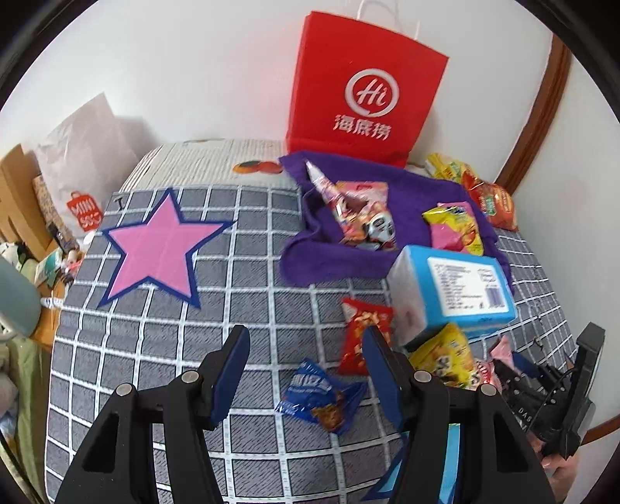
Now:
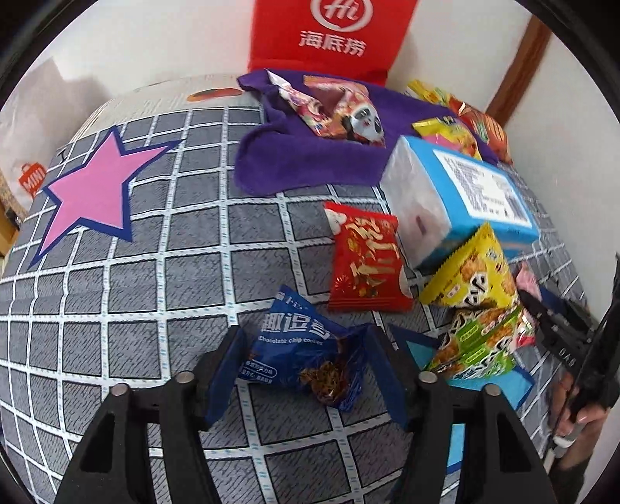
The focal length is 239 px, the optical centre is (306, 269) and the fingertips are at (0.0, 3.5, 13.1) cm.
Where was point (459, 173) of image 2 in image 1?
[445, 277]
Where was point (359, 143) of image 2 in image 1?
[374, 245]
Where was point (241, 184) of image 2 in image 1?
[284, 276]
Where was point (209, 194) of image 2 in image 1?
[259, 280]
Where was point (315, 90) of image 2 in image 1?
[344, 194]
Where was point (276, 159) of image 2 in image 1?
[312, 261]
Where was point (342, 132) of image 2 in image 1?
[362, 237]
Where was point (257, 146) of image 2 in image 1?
[298, 249]
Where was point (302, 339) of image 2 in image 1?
[313, 391]
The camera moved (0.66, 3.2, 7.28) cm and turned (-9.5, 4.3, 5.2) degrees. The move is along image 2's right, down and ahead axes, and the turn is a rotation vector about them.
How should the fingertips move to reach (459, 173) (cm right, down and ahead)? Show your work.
Same point in image 1: (445, 277)
Lens distortion: too large to triangulate
Depth ≈ 13.8 cm
Right of the camera ≈ 11.3 cm
Down from the camera ≈ -7.0 cm
Offset = (right, down, depth) - fingertips = (11.3, -7.0, 13.8) - (0.0, 3.5, 13.1) = (11.3, -10.5, 0.7) cm
Between the fingers? no
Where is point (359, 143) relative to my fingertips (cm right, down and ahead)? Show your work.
Same point in image 1: (374, 245)
Lens distortion: too large to triangulate
Depth ≈ 16.2 cm
Right of the camera ≈ 4.1 cm
Down from the camera ≈ -9.6 cm
Offset = (right, down, depth) - fingertips = (4.1, -9.6, 16.2) - (0.0, 3.5, 13.1) = (4.1, -13.1, 3.1) cm
Between the fingers? no
